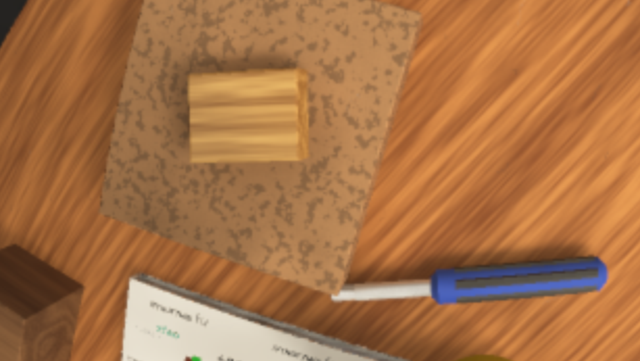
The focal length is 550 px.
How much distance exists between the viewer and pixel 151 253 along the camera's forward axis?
0.251 meters

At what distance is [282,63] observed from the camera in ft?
0.654

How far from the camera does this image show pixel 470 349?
22.6 cm

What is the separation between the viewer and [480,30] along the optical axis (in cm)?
20.8

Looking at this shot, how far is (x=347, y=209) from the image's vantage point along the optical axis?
20.2cm

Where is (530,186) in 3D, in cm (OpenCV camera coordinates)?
(8.4, 0.2, 21.2)

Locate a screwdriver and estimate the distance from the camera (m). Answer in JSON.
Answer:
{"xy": [490, 282], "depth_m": 0.205}

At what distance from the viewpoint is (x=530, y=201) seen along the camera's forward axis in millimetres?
212

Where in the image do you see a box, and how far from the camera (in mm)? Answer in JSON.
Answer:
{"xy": [257, 199], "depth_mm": 208}

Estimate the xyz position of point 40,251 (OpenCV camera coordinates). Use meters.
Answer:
(-0.148, 0.035, 0.266)

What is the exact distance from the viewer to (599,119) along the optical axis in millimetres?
202

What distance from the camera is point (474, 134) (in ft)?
0.701

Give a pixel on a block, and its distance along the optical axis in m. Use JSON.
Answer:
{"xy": [249, 115], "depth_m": 0.188}
